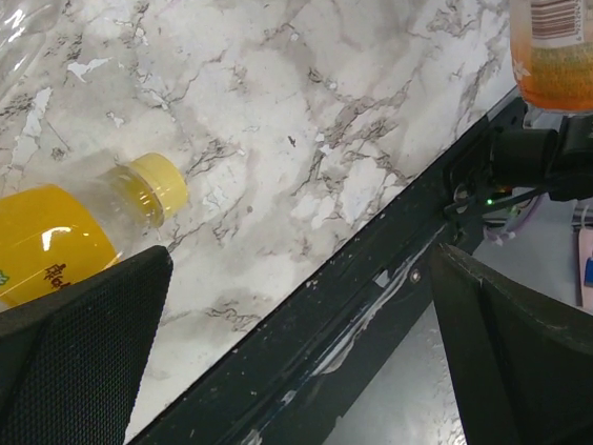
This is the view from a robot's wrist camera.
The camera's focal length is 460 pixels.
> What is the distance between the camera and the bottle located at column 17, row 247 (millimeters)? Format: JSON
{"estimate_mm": 148}
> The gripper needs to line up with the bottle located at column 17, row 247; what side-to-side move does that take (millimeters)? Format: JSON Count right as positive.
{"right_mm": -92}
